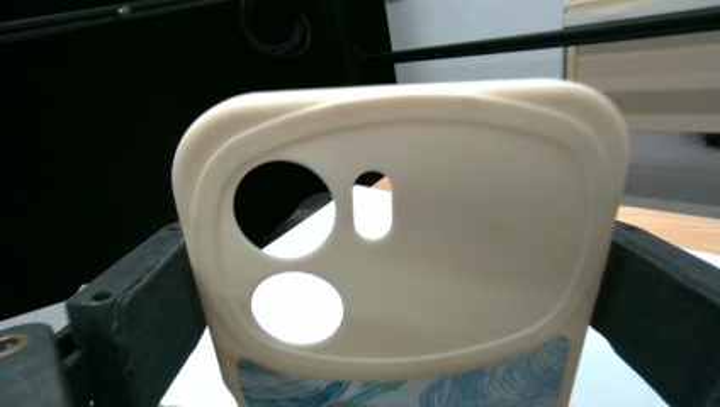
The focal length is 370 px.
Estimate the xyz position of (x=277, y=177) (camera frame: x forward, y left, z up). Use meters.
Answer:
(1.547, 0.341, 0.107)

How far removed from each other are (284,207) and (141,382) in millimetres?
1562

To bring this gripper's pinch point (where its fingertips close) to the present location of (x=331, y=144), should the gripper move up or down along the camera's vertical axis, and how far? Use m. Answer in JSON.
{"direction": "up", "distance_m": 0.017}

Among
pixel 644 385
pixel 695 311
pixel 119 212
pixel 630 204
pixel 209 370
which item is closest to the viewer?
pixel 695 311

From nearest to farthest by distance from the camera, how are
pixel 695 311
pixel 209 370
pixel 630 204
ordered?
1. pixel 695 311
2. pixel 209 370
3. pixel 630 204

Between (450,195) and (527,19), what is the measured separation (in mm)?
1435

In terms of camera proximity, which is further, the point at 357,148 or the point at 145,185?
the point at 145,185

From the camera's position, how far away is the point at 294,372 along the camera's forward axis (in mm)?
83

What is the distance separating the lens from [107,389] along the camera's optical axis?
0.061 m

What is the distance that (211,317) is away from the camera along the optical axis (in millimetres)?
81

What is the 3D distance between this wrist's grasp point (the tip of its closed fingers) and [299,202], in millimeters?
1567

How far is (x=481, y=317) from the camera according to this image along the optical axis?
78 millimetres

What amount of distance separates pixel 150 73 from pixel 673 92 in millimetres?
1580

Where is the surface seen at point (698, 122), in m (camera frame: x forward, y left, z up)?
(1.120, -1.039, 0.244)

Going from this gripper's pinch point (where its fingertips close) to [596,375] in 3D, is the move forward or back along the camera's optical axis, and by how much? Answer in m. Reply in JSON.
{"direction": "forward", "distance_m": 0.151}

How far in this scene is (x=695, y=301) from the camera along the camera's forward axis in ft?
0.200

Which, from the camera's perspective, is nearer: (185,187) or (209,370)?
(185,187)

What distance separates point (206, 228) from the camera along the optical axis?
2.86 inches

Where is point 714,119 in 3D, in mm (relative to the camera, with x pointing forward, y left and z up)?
(1093, -1058, 248)

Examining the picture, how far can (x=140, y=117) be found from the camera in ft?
3.535

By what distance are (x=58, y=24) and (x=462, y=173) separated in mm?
1188

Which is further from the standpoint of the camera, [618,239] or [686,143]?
[686,143]

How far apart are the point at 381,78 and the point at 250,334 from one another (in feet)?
5.000

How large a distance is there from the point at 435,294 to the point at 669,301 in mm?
41

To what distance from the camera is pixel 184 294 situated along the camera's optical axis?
75 millimetres

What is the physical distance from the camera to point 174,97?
3.780 feet

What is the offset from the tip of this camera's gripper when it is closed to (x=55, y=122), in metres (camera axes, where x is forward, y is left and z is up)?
(0.802, 0.769, 0.206)
